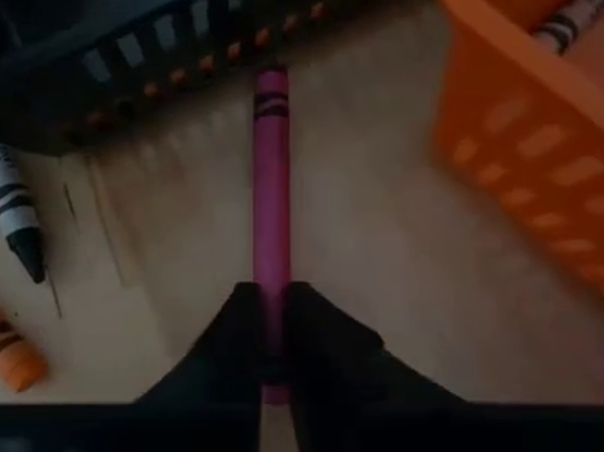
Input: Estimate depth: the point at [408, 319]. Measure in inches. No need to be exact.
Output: 4 inches
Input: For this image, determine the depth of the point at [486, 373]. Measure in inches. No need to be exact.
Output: 4 inches
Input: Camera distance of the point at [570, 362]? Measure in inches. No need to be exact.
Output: 4 inches
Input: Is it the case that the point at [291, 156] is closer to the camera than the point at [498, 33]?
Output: no
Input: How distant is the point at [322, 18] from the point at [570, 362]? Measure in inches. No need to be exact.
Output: 4 inches
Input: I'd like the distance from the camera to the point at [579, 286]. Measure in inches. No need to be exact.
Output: 5 inches
